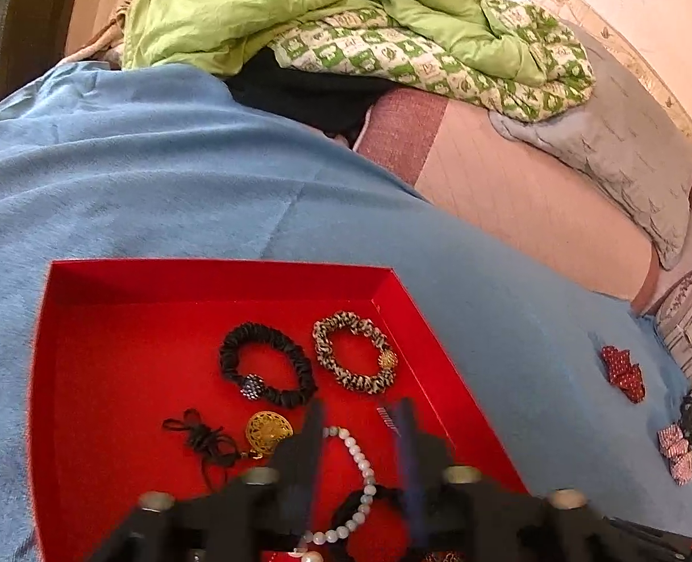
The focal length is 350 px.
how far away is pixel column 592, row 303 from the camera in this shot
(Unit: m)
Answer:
0.550 m
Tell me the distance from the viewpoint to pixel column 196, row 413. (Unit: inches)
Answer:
6.0 in
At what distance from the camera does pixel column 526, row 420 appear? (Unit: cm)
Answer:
25.4 cm
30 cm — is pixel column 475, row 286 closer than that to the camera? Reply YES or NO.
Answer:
NO
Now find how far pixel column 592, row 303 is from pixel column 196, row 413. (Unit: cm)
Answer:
67.8 cm
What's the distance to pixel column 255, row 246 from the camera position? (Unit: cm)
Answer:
27.7 cm
